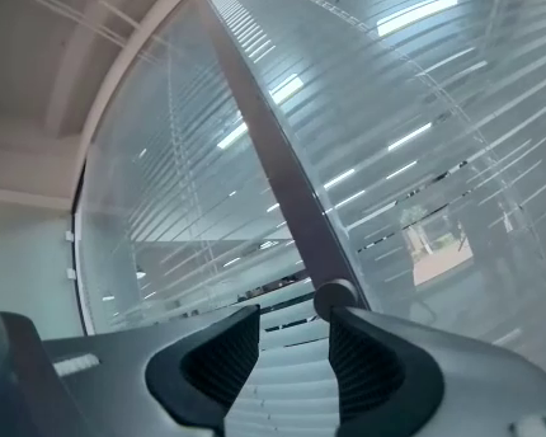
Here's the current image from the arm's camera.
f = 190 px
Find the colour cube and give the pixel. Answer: The camera can't see the colour cube from here.
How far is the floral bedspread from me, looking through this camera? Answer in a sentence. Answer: This photo doesn't show any floral bedspread.
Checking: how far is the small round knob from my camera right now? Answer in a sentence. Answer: The z-distance from the camera to the small round knob is 12.3 cm.
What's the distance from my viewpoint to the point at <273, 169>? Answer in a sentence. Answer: The distance from the camera to the point at <273, 169> is 17.1 cm.
